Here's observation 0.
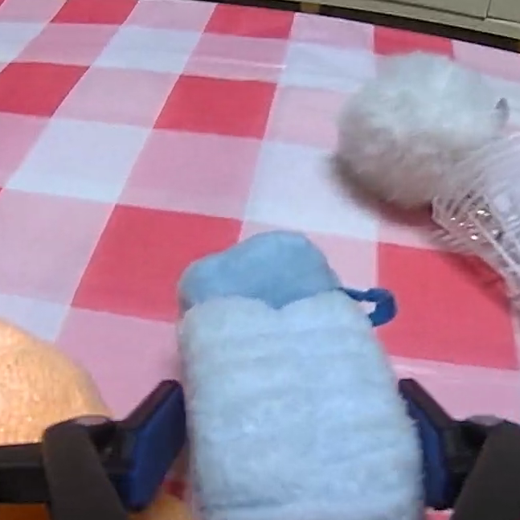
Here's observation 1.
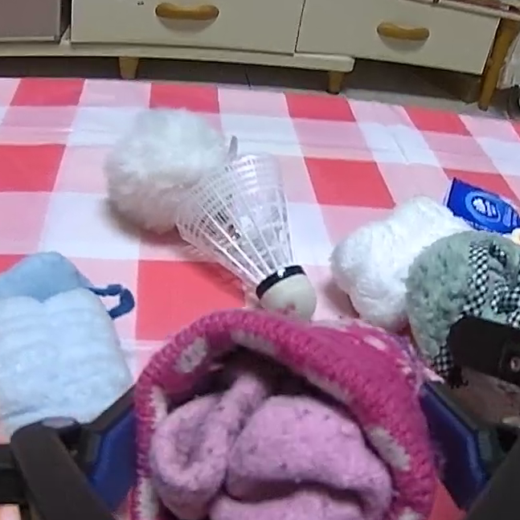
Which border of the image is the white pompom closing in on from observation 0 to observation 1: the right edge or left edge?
left edge

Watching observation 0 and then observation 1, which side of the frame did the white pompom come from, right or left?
right

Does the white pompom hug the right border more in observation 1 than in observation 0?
no

